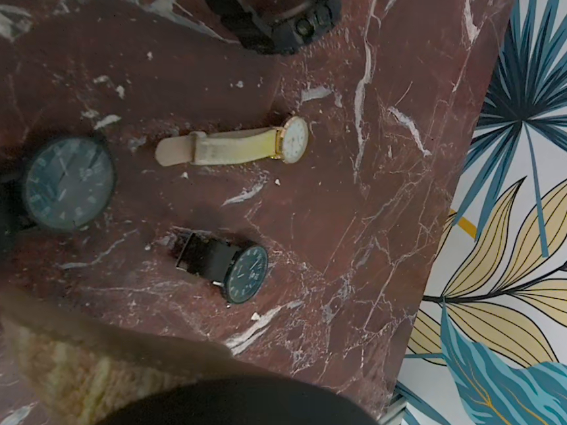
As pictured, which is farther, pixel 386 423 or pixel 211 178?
pixel 386 423

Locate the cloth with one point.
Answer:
(85, 371)

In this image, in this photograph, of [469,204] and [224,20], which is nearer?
[224,20]

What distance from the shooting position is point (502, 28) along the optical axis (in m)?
0.558

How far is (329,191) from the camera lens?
0.379 metres

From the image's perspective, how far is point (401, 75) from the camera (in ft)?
1.330

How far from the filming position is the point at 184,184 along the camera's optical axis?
0.274 m

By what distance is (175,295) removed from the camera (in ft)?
0.970

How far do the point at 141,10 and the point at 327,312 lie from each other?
29.9 cm

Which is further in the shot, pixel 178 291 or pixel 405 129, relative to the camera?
pixel 405 129

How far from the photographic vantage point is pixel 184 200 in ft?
0.910

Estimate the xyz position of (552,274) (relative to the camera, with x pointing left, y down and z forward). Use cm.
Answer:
(-38.6, 8.6, 57.2)

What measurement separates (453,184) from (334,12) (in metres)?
0.419

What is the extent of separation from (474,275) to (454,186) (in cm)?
14.9

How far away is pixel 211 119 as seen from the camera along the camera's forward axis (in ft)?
0.895

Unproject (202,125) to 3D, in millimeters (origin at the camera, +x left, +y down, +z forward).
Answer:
(42, -47, 270)

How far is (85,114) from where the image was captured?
8.89 inches

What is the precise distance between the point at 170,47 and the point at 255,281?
0.159 metres
